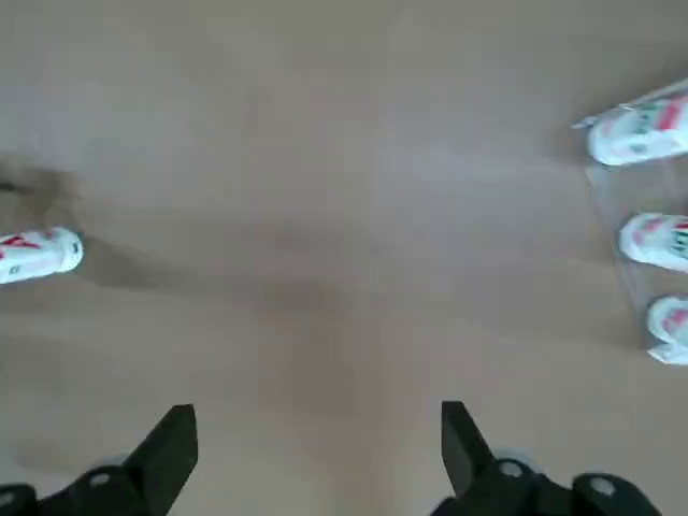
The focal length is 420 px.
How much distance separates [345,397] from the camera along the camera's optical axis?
63.6 centimetres

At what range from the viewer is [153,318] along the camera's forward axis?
63.6cm

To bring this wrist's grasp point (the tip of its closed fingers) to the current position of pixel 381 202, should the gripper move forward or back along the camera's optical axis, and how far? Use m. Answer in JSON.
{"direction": "forward", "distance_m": 0.428}

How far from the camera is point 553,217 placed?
0.570 meters

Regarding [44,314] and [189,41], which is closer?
[189,41]

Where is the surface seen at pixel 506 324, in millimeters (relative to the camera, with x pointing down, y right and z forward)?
(93, 234, 600)

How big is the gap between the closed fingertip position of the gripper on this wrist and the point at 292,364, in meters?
0.494

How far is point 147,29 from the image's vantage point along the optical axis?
1.858ft

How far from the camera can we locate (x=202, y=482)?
2.227 ft

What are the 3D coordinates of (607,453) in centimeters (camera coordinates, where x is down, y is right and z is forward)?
(29.2, 39.6, 62.2)

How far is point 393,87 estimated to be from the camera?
55.7 centimetres

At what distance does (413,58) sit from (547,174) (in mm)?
239

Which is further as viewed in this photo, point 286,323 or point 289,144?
point 286,323

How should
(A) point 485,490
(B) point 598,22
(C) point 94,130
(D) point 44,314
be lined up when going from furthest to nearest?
(D) point 44,314 > (C) point 94,130 > (B) point 598,22 > (A) point 485,490

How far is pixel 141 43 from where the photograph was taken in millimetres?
570

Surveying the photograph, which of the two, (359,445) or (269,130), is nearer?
(269,130)

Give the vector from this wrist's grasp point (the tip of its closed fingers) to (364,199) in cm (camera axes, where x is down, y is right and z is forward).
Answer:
(-13.9, 3.6, 42.9)

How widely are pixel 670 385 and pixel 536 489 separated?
67.6 cm

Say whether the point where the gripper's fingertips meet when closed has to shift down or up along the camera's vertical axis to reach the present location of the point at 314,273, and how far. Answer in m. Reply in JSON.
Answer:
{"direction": "up", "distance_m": 0.034}

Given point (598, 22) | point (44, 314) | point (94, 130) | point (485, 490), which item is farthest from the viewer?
point (44, 314)

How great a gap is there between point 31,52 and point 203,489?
2.329 ft

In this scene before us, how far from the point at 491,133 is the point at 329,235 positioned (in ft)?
0.856

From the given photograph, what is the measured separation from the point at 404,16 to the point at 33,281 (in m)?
0.669

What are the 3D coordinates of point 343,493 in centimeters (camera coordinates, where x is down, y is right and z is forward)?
(37.7, -0.3, 66.5)

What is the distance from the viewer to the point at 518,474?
0.093 metres

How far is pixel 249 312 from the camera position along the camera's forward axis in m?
0.624

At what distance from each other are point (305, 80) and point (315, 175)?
0.129 m
